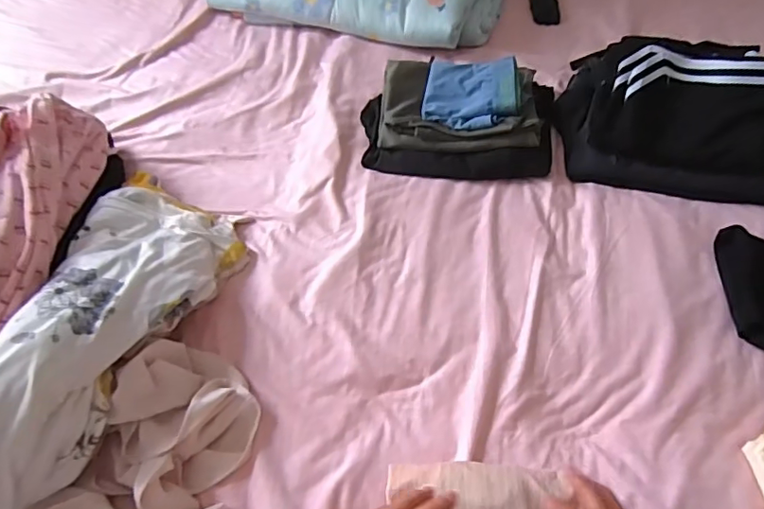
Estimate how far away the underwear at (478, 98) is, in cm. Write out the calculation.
Edges: (421, 101), (522, 101)
Actual size: about 15.2 cm
Size in the image = 522 - 421 = 101 px
Focal length: about 540 px
Distance from the camera = focal length * actual size / size in the image = 540 * 15.2 / 101 = 81.3 cm
